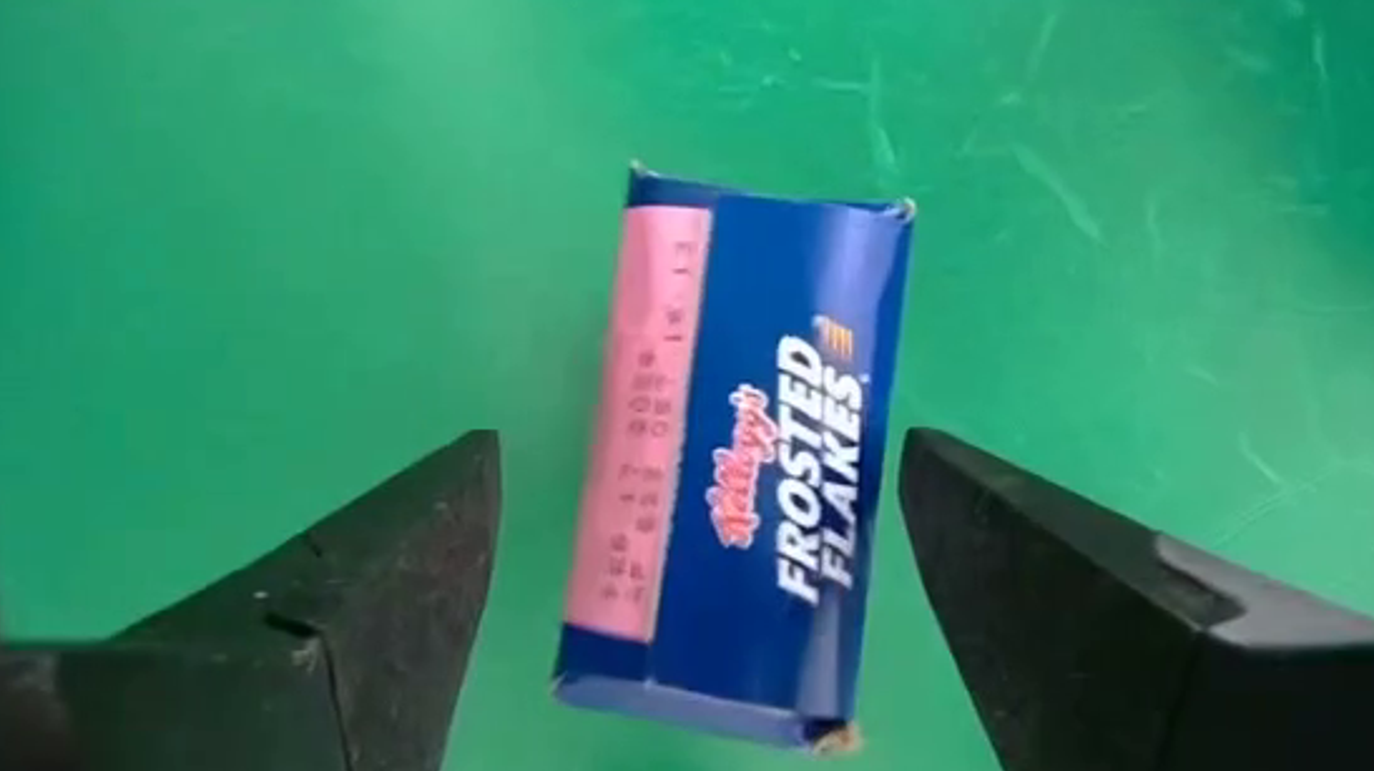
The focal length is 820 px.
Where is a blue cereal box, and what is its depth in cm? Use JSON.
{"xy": [729, 453], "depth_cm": 10.4}
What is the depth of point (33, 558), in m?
0.22
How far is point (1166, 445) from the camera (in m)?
0.23
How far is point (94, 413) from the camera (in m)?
0.23
